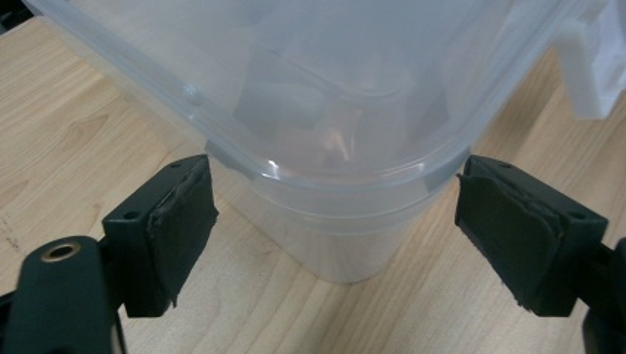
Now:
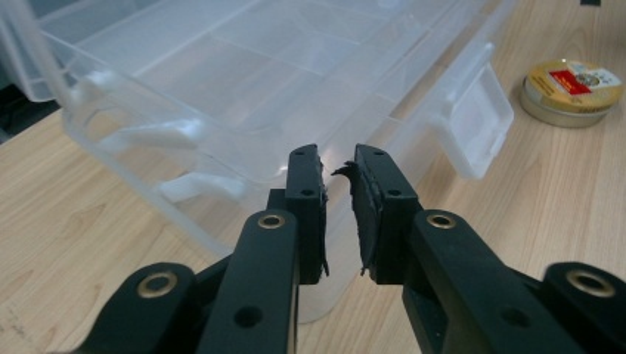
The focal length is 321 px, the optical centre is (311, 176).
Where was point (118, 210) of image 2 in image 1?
[123, 123]
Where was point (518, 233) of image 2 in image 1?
[605, 194]
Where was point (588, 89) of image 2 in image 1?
out of view
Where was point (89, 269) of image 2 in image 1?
[88, 185]
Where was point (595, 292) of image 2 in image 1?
on the gripper
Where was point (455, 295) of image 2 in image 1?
on the gripper
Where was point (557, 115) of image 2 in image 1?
out of view
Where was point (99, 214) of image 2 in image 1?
[101, 126]
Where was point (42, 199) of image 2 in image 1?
[38, 104]
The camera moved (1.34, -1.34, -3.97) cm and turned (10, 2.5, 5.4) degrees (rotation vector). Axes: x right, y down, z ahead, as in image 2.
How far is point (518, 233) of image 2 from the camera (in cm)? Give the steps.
Match in image 1: (605, 194)
Lens distortion: small
Without the rotation = (605, 194) rotated by (-10, -2.5, -5.4) degrees = (588, 223)
Parallax in x = 588 - 518 = 70 px
Pixels from centre = 588 - 311 = 277 px
Depth = (focal length * move right - pixels from centre * move ahead) / parallax = (321 * 1.34 - 277 * (-3.97)) / 70 = (430.14 - (-1099.69)) / 70 = 1529.83 / 70 = 21.9 cm
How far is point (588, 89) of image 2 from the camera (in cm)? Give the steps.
Match in image 1: out of view, so can't triangulate
Depth ~ 26.8 cm
